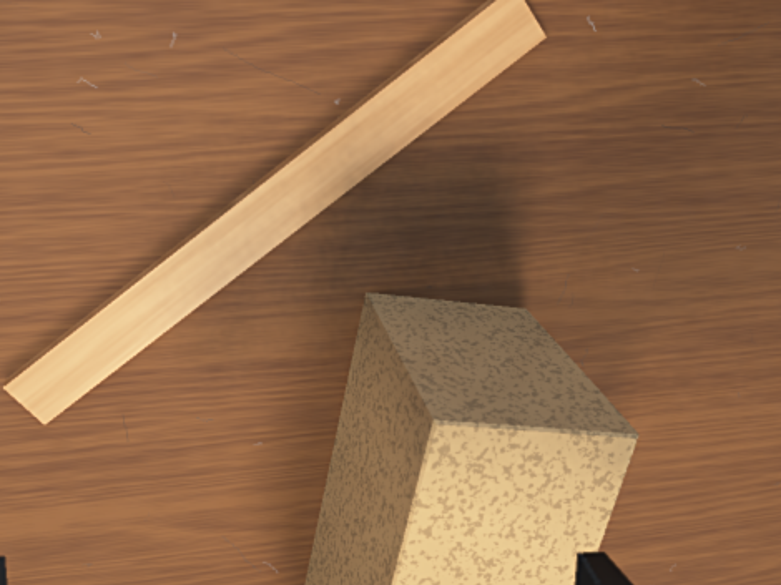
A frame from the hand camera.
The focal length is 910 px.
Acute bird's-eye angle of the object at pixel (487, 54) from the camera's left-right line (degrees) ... 35
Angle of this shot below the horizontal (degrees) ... 63
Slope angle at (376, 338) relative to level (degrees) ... 90
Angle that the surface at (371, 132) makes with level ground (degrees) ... 0
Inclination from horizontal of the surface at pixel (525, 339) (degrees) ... 90
